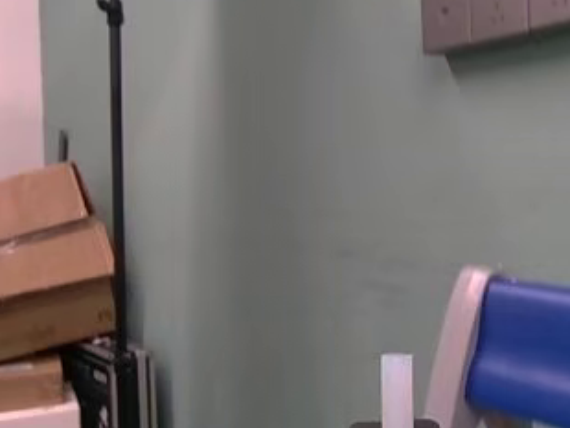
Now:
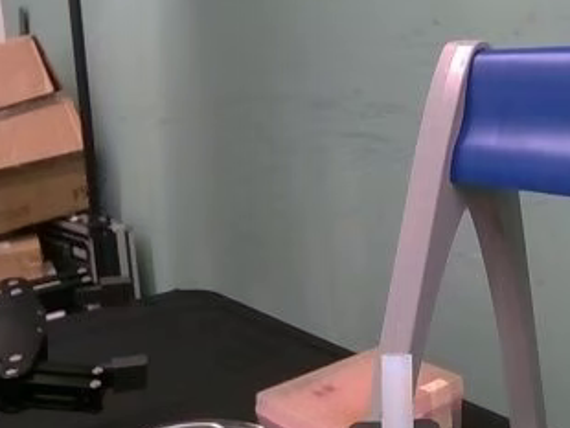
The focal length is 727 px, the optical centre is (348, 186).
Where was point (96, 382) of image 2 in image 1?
out of view
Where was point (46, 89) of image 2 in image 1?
[81, 213]
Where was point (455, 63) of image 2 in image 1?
[470, 288]
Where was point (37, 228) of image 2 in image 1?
[60, 350]
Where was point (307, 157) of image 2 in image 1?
[330, 301]
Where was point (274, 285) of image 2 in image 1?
[292, 425]
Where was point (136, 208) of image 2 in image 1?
[159, 332]
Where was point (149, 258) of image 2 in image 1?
[168, 381]
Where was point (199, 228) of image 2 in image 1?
[220, 360]
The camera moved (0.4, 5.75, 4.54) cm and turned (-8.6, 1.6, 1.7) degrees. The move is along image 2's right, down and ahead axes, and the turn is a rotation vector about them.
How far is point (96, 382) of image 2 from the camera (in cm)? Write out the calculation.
Same point in image 1: out of view, so can't triangulate
Depth ≈ 37.3 cm
